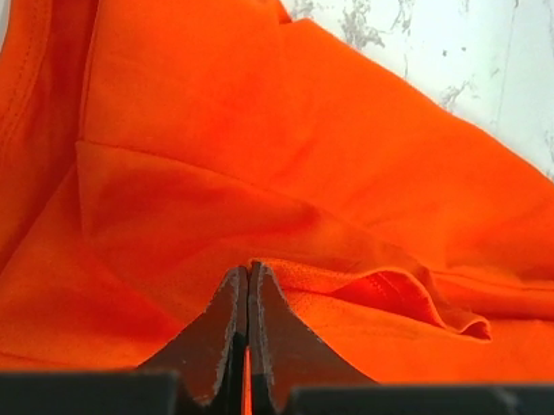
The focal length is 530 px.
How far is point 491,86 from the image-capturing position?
38.1cm

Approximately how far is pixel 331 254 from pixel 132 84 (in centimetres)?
12.5

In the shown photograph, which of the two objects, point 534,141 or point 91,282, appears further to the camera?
point 534,141

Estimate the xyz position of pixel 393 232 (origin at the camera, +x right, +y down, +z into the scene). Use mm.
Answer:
(67, 15, 311)

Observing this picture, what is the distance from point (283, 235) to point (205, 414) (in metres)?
0.208

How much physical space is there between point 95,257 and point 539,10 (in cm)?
39.7

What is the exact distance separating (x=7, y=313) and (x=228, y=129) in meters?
0.115

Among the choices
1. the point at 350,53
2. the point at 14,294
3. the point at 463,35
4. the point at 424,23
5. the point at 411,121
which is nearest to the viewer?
the point at 14,294

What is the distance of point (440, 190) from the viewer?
1.096 feet

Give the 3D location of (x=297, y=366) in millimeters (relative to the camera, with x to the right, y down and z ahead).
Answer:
(3, 24, 81)

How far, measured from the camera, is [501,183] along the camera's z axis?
1.208 ft

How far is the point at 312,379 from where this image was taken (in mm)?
76

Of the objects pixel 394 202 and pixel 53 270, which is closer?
pixel 53 270

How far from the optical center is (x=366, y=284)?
0.918ft

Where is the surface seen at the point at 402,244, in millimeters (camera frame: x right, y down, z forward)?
(74, 22, 316)

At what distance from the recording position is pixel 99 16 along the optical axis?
194 millimetres

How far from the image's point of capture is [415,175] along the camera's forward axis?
31.9cm

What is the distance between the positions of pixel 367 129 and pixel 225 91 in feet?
0.311

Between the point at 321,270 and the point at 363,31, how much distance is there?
0.456 feet

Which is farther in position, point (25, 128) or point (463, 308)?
point (463, 308)

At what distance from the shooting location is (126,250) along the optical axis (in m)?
0.201

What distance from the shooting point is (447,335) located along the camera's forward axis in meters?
0.338

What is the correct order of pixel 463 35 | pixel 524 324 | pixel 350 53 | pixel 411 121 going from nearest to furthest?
1. pixel 350 53
2. pixel 411 121
3. pixel 463 35
4. pixel 524 324
